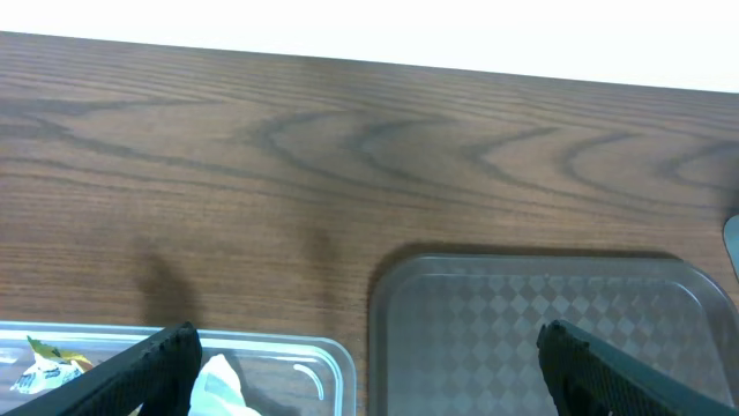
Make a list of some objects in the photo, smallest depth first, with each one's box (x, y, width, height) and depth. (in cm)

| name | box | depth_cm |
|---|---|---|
| crumpled snack wrapper | [10, 336, 82, 58] | 24.9 |
| white crumpled tissue | [188, 355, 72, 61] | 25.5 |
| clear plastic tray | [0, 321, 356, 95] | 27.0 |
| gray object | [368, 255, 371, 161] | 29.0 |

